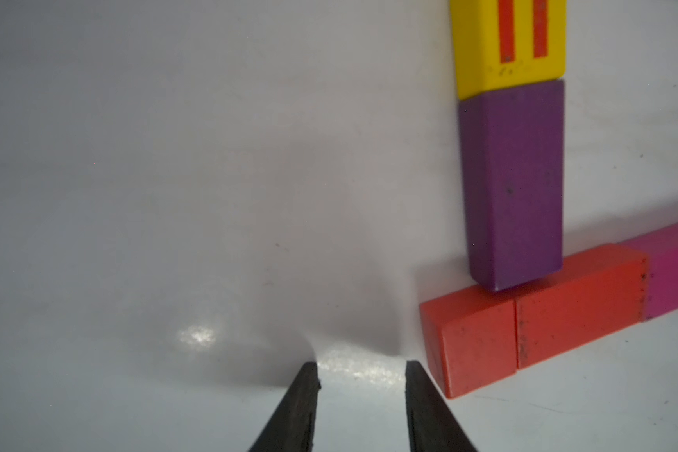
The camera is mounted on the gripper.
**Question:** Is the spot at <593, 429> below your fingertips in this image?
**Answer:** yes

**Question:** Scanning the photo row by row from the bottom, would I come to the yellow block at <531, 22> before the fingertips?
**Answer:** no

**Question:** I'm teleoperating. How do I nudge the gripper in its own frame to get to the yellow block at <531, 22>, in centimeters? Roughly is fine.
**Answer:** right: 5 centimeters, up: 10 centimeters, forward: 3 centimeters

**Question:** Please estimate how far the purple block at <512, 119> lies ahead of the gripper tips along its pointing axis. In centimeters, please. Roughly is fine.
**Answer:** about 2 centimeters

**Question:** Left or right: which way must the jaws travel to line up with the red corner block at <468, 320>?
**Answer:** right

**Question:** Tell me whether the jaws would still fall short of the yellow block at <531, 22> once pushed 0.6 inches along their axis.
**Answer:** yes

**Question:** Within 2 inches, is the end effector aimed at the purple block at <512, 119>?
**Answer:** no

